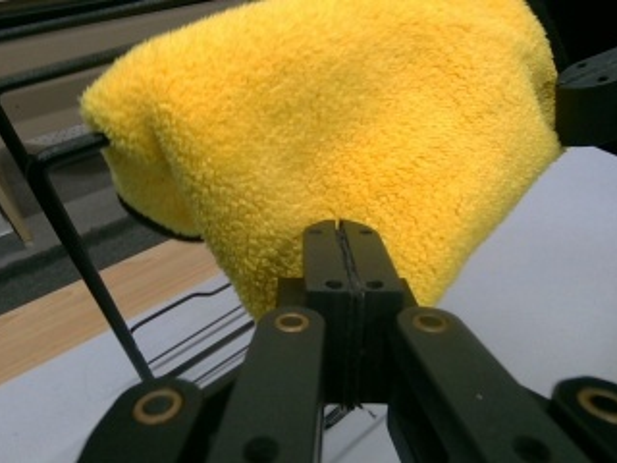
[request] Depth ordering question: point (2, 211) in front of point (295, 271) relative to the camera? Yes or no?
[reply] No.
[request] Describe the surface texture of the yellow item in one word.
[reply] fluffy
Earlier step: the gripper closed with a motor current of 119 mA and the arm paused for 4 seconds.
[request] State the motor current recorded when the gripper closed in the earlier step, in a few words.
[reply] 119 mA
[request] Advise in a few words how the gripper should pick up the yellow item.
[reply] pinch a fold and lift gently
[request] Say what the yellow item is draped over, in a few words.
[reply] a black wire rack
